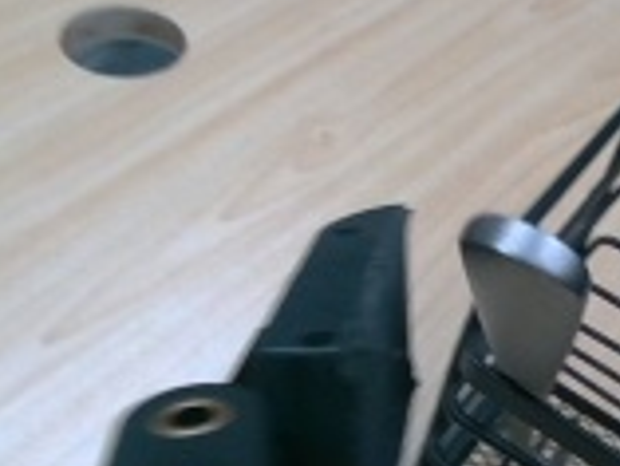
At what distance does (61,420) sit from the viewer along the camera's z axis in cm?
27.3

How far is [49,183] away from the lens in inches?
13.32

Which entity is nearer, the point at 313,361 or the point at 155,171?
the point at 313,361

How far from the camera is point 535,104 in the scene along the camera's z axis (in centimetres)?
39.4

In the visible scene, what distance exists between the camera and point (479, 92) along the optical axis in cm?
39.6

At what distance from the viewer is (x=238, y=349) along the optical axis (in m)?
0.293

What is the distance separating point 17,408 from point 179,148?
0.123 metres

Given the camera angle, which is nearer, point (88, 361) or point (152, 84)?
point (88, 361)

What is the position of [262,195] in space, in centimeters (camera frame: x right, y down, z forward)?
(-1.6, -1.4, 34.2)

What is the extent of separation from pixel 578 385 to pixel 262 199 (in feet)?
0.453

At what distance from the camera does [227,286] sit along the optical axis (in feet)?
1.019

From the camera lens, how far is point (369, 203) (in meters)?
0.343

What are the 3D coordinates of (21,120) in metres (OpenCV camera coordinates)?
(-0.105, -0.041, 0.361)

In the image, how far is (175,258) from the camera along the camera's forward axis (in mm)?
318

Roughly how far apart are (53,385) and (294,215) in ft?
0.342

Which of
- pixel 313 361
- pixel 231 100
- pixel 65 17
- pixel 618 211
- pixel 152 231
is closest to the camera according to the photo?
pixel 313 361

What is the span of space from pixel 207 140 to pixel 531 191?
13.2 cm

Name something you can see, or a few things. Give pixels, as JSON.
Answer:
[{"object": "metal utensil handle", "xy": [527, 294]}]
